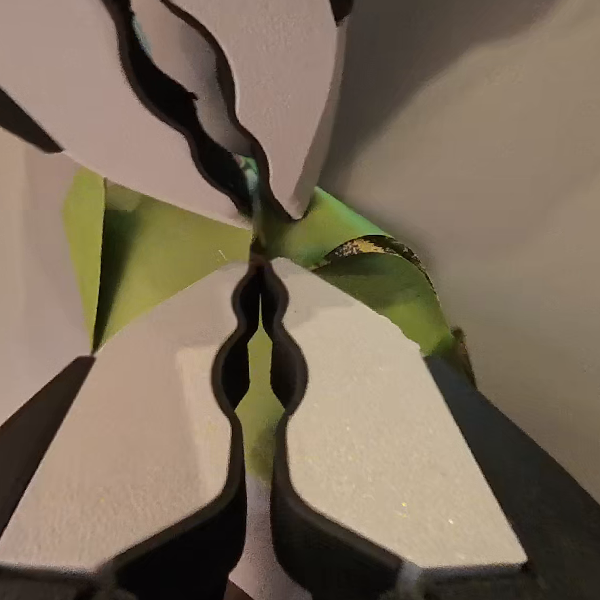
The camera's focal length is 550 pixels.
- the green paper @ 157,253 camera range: 6.5 in
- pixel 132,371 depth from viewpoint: 3.5 in
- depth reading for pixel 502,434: 3.2 in
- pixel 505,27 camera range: 5.7 in
